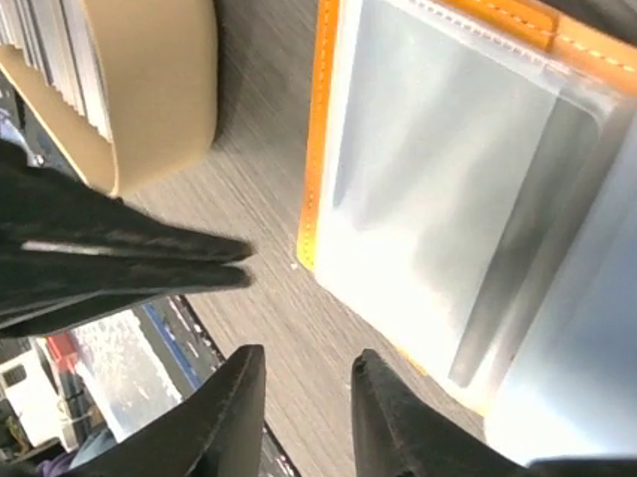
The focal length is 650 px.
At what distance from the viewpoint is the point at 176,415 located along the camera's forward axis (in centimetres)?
9.8

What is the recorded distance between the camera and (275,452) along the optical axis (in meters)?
0.340

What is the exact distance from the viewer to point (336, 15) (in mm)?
143

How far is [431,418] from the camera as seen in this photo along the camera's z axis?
0.097 meters

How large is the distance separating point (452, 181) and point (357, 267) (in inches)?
1.84

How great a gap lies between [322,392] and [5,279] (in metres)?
0.145

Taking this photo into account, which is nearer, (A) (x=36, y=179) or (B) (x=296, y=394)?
(A) (x=36, y=179)

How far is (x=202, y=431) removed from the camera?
9.1cm

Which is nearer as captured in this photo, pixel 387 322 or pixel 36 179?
pixel 36 179

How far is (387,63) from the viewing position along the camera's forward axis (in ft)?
0.432

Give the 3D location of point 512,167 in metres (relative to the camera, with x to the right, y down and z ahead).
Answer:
(0.036, -0.013, 0.120)

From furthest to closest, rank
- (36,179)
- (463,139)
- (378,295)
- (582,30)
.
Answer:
1. (378,295)
2. (36,179)
3. (463,139)
4. (582,30)

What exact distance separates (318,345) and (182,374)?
0.198 meters

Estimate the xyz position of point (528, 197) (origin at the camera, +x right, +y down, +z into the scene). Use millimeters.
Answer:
(39, -7, 120)

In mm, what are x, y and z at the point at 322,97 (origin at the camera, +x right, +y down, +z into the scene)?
(1, -34, 160)

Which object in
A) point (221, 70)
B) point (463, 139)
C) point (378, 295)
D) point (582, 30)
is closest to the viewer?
point (582, 30)

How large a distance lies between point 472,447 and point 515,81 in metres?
0.063

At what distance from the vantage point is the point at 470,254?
137 millimetres

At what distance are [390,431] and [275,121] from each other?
13.4 centimetres

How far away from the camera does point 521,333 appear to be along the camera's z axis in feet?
0.436

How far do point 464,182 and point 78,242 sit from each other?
90mm

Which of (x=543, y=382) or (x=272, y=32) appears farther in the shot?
(x=272, y=32)

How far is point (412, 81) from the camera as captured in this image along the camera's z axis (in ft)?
0.423
